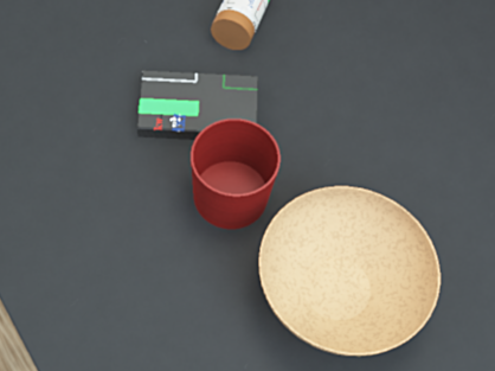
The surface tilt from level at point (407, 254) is 52 degrees.
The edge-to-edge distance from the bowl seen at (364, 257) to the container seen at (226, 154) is 0.9 inches.
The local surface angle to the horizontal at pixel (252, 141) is 88 degrees.
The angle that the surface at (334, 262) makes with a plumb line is 89 degrees.
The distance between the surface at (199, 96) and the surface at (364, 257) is 9.6 inches.
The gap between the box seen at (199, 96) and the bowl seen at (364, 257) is 4.2 inches.
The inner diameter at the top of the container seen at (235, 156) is 3.1 inches.
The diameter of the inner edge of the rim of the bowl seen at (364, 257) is 6.3 inches.
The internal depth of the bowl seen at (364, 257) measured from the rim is 2.2 inches.
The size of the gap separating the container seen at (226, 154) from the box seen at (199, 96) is 1.0 inches.
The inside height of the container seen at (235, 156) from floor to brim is 2.9 inches.
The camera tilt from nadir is 29 degrees.
